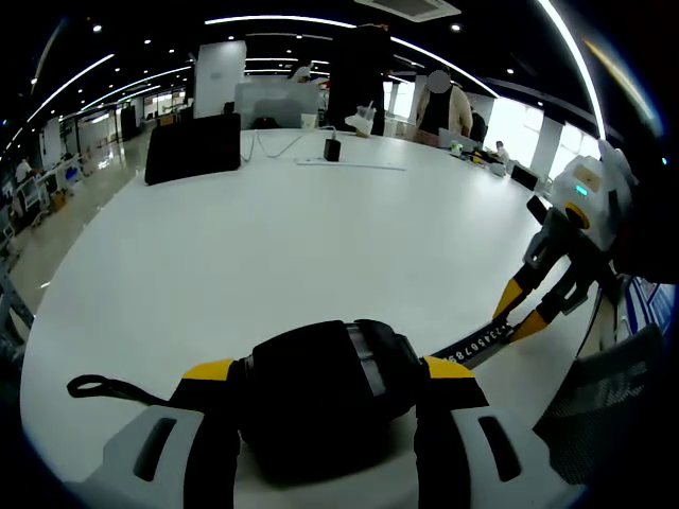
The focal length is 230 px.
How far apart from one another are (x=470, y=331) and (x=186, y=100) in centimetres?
589.0

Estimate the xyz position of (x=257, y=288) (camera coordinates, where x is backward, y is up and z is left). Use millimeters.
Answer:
(-191, -28, 70)

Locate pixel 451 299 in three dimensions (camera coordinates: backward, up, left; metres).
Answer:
(-0.212, -0.044, -0.122)

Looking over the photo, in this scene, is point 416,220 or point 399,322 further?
point 416,220

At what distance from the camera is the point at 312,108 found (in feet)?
3.220

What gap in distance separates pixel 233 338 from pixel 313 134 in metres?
0.880

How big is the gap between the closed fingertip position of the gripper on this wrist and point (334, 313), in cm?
6.9

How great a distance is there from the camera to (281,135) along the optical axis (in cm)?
75.1

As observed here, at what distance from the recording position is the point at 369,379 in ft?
0.206

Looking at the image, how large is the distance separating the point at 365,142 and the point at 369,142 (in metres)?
0.038

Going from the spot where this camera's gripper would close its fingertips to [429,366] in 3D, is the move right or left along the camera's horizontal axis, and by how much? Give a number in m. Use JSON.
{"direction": "right", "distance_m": 0.040}

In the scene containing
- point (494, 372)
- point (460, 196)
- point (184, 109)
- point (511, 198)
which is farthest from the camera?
point (184, 109)

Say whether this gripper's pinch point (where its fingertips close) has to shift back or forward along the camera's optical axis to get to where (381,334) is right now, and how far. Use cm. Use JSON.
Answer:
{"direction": "back", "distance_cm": 3.8}

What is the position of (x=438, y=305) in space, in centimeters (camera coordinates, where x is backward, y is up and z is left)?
(-20.3, -4.8, -10.2)

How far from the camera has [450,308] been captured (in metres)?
0.203

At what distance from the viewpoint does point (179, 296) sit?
16.8 cm

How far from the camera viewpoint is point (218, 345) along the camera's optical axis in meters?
0.143

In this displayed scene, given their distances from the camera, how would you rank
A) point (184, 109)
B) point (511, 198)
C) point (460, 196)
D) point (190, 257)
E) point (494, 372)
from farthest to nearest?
1. point (184, 109)
2. point (511, 198)
3. point (460, 196)
4. point (190, 257)
5. point (494, 372)

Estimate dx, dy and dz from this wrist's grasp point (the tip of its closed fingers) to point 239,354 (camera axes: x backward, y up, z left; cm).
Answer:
(-2.6, -1.2, 7.3)

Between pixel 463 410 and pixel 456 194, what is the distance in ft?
1.830

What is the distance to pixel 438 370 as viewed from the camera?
0.085m

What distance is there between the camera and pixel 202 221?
0.261 meters

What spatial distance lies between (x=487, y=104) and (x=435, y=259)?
20.529 feet

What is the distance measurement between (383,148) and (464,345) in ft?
2.579

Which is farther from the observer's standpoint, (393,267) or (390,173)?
(390,173)

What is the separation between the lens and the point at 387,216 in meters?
0.331

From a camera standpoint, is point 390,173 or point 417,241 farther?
point 390,173
